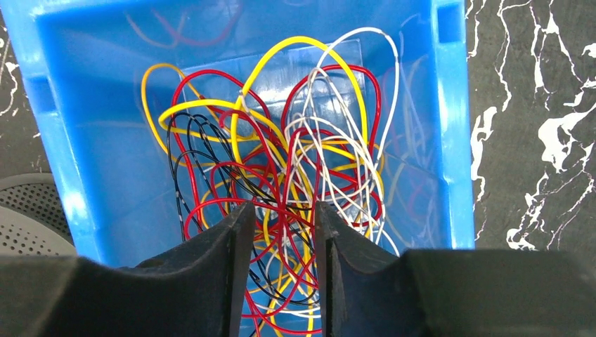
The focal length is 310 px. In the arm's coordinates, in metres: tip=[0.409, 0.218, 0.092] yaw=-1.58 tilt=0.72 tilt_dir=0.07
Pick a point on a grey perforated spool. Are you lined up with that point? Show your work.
Grey perforated spool: at (29, 196)
Spot straight below the gripper: (289, 188)
Offset right in the image ~ -0.203 m
Offset up in the image ~ -0.015 m
Image right, in the arm's axes = (cos(yaw), sin(yaw)) = (cos(-1.58), sin(-1.58)) = (-0.009, -1.000)
Image up, in the arm's axes = (-sin(yaw), cos(yaw)) = (1.000, -0.009)
Move = offset right * image right + offset up * image up = -0.203 * (-0.009, -1.000) + (-0.015) * (1.000, -0.009) = (-0.013, 0.203) m
Target = tip + move = (0.409, 0.218) + (-0.013, 0.203) = (0.396, 0.421) m
Length of the move = sqrt((-0.013)**2 + 0.203**2) = 0.203 m
Lined up (within 0.02 m)? 0.203 >= 0.02, so no
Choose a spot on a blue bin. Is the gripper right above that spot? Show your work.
Blue bin: at (90, 42)
Spot straight below the gripper: (289, 188)
Offset right in the image ~ -0.075 m
Offset up in the image ~ 0.072 m
Image right, in the arm's axes = (cos(yaw), sin(yaw)) = (cos(-1.58), sin(-1.58)) = (-0.009, -1.000)
Image up, in the arm's axes = (-sin(yaw), cos(yaw)) = (1.000, -0.009)
Move = offset right * image right + offset up * image up = -0.075 * (-0.009, -1.000) + 0.072 * (1.000, -0.009) = (0.073, 0.074) m
Target = tip + move = (0.409, 0.218) + (0.073, 0.074) = (0.482, 0.292) m
Length of the move = sqrt(0.073**2 + 0.074**2) = 0.104 m
Lined up (within 0.02 m)? 0.104 >= 0.02, so no
